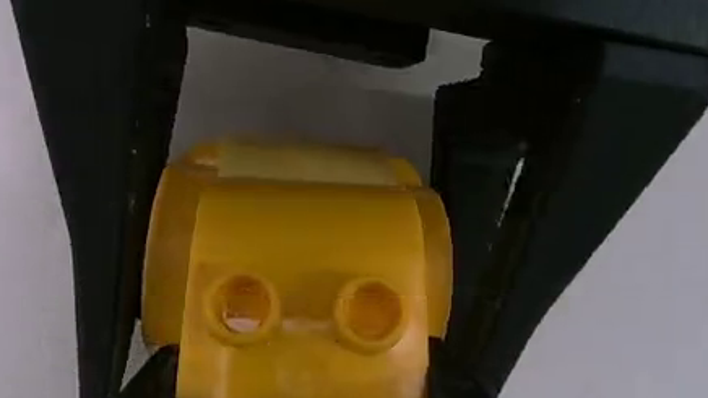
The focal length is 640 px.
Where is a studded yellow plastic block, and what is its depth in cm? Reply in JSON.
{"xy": [306, 278], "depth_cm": 8.5}
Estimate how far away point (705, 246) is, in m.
0.155
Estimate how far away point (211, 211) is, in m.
0.090
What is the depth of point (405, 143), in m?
0.158
